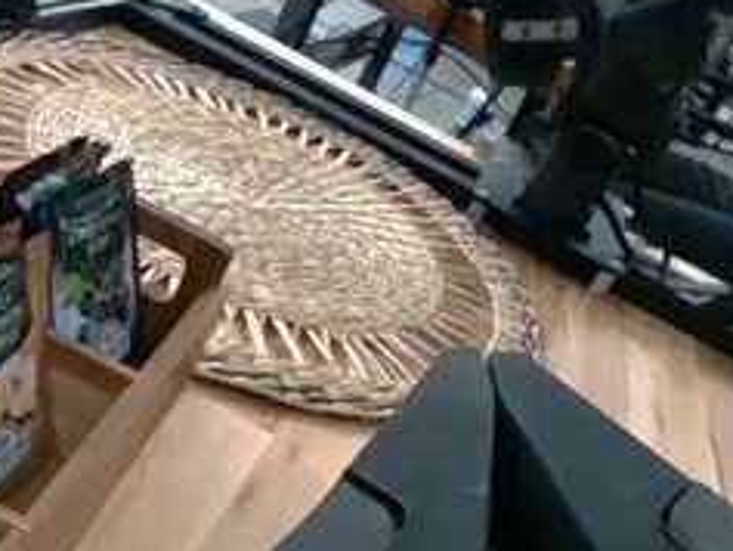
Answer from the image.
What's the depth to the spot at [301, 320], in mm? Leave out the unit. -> 492
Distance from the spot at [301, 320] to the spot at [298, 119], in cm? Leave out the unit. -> 29.4
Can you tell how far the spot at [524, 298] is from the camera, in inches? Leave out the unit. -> 25.4
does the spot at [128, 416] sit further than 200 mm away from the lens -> Yes
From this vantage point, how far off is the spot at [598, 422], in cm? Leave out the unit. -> 8.6
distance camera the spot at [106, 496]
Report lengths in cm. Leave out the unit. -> 33.5
